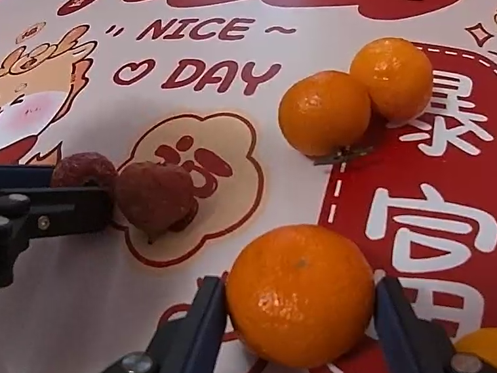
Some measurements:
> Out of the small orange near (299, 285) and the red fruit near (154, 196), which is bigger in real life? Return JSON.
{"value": "small orange"}
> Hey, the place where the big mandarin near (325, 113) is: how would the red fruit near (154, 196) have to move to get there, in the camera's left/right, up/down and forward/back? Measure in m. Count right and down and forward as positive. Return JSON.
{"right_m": 0.066, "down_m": -0.033, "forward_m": 0.013}
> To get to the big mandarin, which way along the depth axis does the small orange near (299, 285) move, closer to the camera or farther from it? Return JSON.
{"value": "farther"}
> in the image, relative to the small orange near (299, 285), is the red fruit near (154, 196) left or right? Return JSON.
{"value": "left"}
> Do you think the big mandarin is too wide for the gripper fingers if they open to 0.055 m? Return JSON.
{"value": false}
